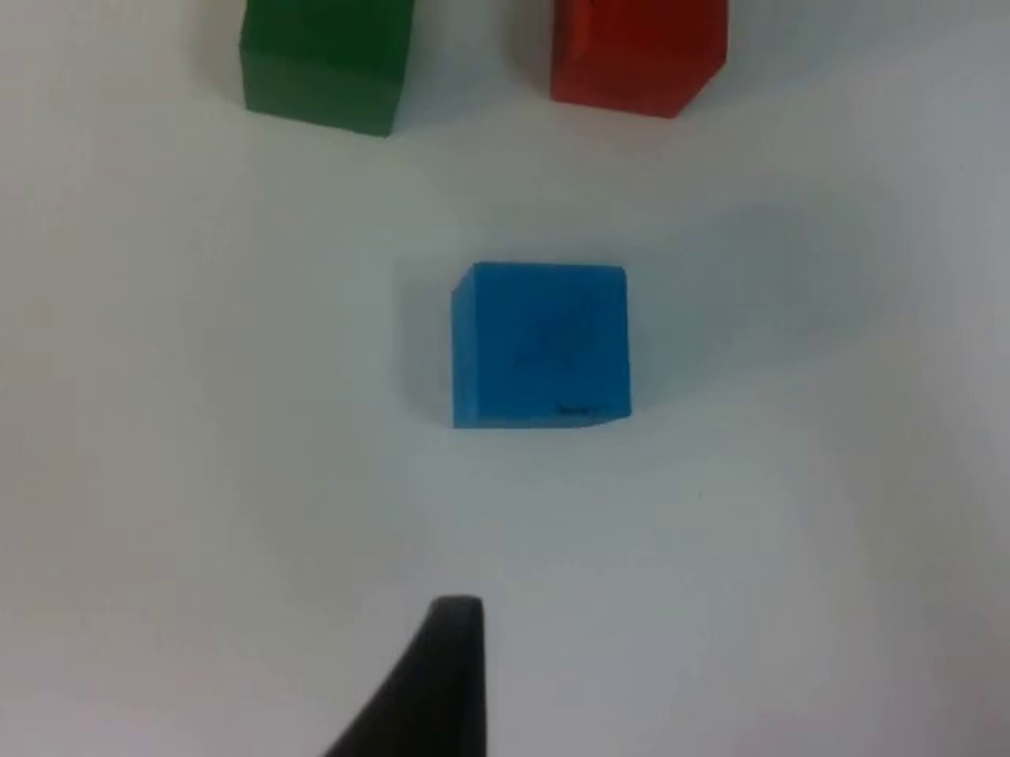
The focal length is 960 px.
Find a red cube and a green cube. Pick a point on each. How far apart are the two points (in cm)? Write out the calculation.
Red cube: pixel (639, 55), depth ≈ 32.7 cm
Green cube: pixel (324, 62), depth ≈ 29.9 cm
Offset in the image plane ≈ 10.1 cm
Depth offset = 32.7 − 29.9 = 2.8 cm
Distance = √(offset in the image plane² + depth offset²) = √(10.1² + 2.8²) = 10.5 cm
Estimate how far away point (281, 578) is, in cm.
32.3
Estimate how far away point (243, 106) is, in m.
0.341
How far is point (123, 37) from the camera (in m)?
0.336
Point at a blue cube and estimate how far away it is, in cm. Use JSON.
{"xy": [538, 330], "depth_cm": 30.2}
